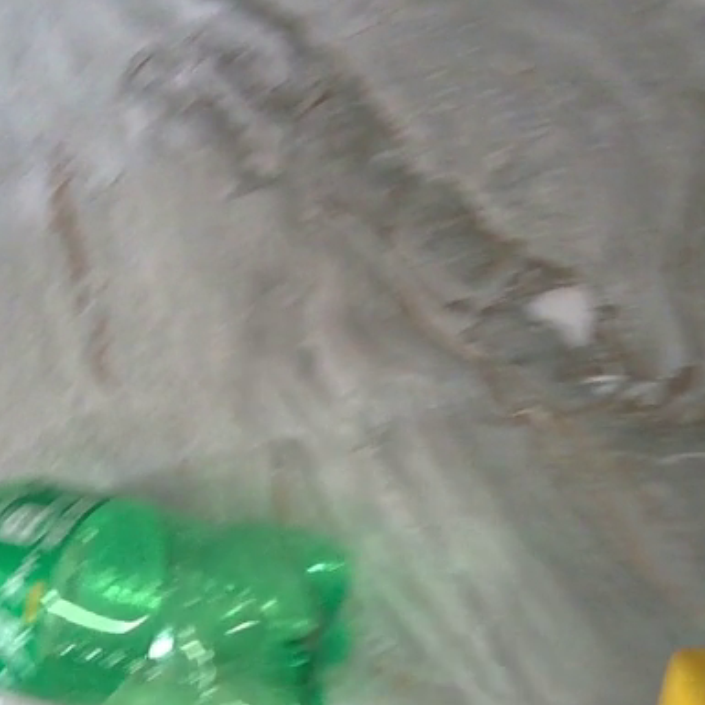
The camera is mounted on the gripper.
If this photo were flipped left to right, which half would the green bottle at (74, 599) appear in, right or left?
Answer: Right
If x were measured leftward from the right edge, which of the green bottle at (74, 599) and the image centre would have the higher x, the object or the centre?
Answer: The object
